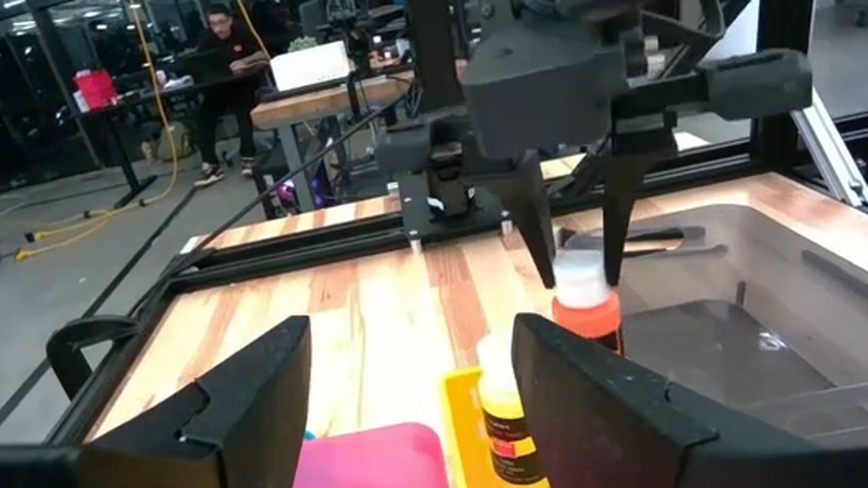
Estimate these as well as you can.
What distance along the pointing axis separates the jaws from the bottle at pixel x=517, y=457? ~5.6 inches.
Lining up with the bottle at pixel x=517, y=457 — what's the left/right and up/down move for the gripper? 2.8 inches to the right / 6.1 inches down.
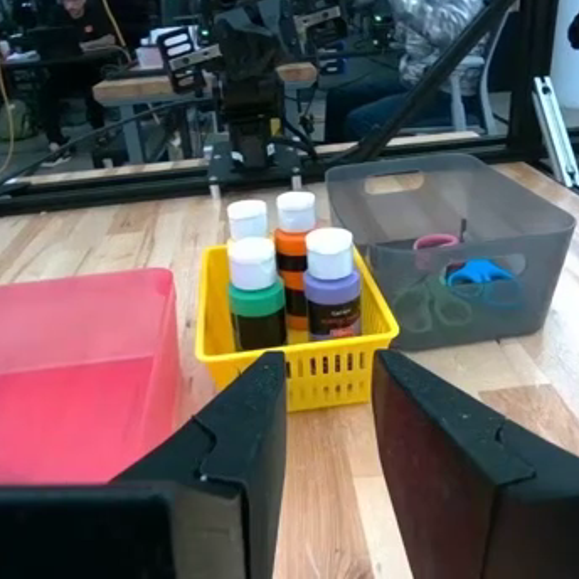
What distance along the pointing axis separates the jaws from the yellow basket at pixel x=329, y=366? ~7.1 inches.
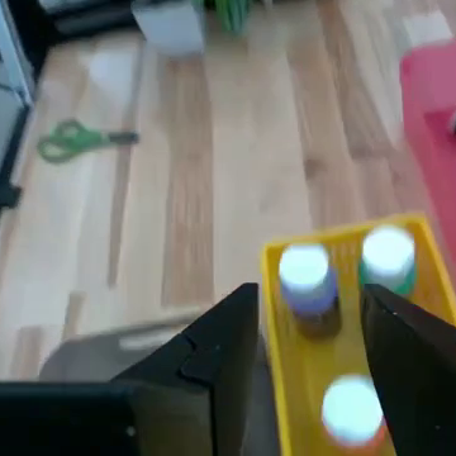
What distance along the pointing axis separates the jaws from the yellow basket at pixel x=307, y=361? ~5.8 inches.
